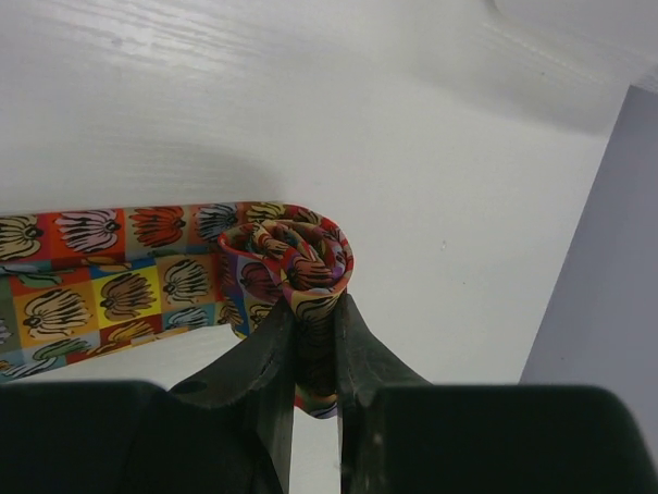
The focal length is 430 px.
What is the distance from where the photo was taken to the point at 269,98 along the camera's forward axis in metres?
0.17

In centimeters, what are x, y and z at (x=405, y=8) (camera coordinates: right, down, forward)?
(3.5, -11.1, 19.9)

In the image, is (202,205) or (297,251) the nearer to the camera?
(297,251)

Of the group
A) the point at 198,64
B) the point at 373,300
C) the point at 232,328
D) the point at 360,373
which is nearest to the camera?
the point at 360,373

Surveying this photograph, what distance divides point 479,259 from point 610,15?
17.5 centimetres

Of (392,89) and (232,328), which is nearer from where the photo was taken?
(232,328)

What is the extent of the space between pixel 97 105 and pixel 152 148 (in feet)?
0.07

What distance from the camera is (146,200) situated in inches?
6.21

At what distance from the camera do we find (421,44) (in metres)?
0.21

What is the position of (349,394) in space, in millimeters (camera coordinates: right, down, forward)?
(3, 23, 67)

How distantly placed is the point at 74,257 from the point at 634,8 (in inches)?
9.11

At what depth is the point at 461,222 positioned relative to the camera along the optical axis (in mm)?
287

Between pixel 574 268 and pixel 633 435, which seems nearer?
pixel 633 435

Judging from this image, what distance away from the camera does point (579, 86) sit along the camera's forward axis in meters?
0.32

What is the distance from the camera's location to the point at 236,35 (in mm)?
157

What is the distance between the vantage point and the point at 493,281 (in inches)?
13.58

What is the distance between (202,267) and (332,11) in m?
0.12

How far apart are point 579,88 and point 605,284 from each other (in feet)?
0.68

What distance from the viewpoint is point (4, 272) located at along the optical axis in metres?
0.13

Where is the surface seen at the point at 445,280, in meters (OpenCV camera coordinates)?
(0.081, 0.023, 0.299)

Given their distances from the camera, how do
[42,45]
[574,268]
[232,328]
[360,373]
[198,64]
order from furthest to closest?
[574,268] > [232,328] > [198,64] > [42,45] > [360,373]

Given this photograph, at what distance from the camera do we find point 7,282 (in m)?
0.13

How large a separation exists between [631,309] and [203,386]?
459 mm
